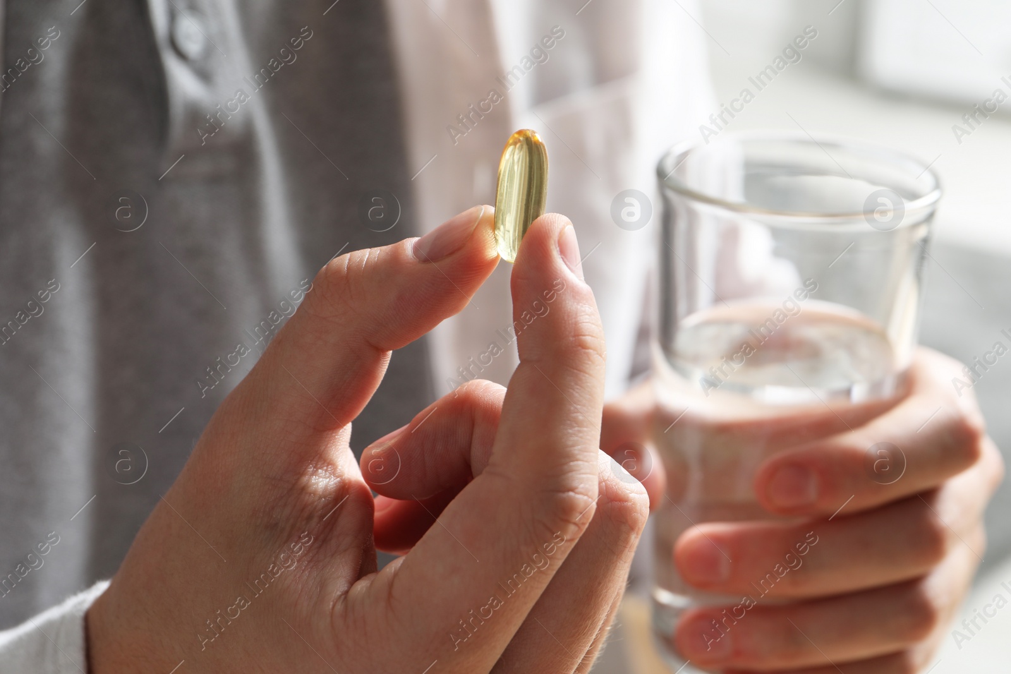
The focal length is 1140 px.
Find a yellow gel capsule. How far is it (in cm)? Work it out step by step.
Pixel: (520, 190)
Endpoints: (507, 259), (530, 129)
Span in pixels = √((530 − 507)² + (259 − 129)²) = 132 px
True span ≈ 2.5 cm
Distance = focal length × true span / span in pixels = 1140 × 2.5 / 132 = 21.6 cm
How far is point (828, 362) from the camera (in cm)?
26.5
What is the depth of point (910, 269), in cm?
25.9
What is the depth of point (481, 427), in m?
0.22
